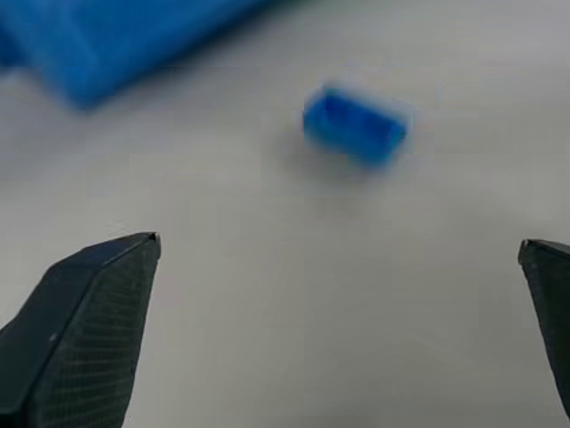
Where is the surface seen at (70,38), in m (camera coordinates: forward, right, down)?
(0.182, -0.072, -0.059)

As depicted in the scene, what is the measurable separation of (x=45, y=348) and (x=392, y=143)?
0.397ft

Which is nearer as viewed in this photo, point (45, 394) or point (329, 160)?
point (45, 394)

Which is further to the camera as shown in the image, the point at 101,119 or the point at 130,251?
the point at 101,119

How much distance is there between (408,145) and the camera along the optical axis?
16.4cm

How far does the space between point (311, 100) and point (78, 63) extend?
3.15 inches

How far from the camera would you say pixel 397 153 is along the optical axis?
0.16 metres

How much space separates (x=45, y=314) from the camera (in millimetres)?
67

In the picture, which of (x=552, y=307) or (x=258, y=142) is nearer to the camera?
(x=552, y=307)

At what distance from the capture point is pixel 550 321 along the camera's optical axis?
0.09 metres

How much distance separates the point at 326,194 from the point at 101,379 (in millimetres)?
94

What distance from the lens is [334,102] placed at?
173 millimetres

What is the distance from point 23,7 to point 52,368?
6.22 inches

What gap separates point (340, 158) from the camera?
0.16 m

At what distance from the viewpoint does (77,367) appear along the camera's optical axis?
2.61 inches

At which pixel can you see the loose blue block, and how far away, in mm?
(356, 127), 166 mm

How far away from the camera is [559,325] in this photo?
85 mm

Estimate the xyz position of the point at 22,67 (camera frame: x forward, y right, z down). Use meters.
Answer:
(0.211, -0.102, -0.057)
